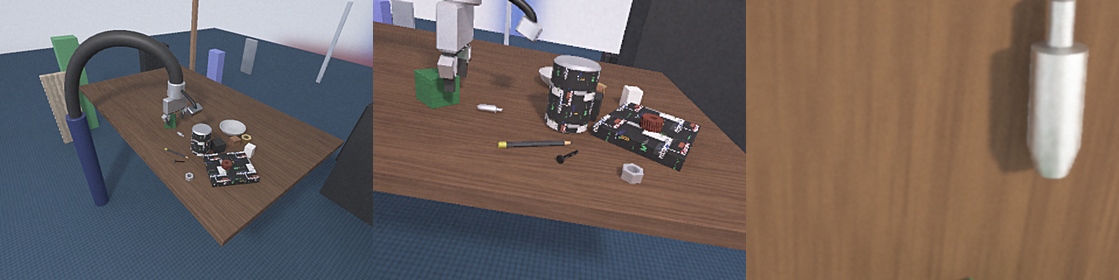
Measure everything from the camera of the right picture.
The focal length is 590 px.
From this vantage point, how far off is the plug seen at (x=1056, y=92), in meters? 0.123
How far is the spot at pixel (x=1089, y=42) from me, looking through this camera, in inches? 5.1
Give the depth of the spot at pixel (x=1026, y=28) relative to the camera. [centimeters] 12.9
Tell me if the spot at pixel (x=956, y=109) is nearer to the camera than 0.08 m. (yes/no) no
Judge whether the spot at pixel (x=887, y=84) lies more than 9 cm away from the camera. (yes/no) yes
